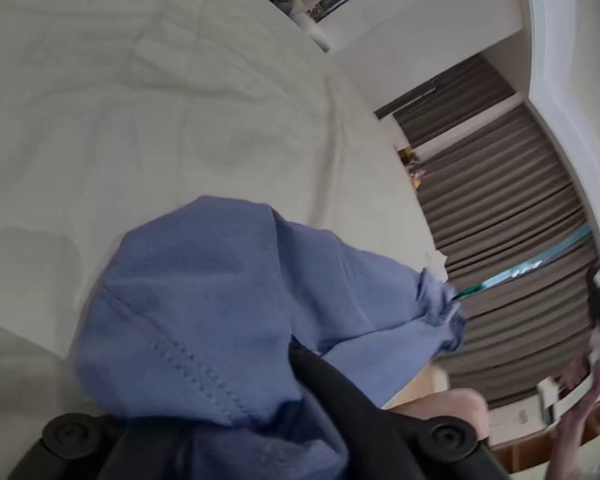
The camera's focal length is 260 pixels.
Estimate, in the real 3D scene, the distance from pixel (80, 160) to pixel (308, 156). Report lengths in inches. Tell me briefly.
11.2 in or so.
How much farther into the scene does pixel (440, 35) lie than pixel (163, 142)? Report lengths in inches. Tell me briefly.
About 51.1 in.
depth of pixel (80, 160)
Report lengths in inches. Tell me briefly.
3.6 in.
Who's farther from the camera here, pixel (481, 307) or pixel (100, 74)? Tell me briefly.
Pixel (481, 307), by depth.
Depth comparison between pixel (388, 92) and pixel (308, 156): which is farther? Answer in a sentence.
Pixel (388, 92) is the farther one.
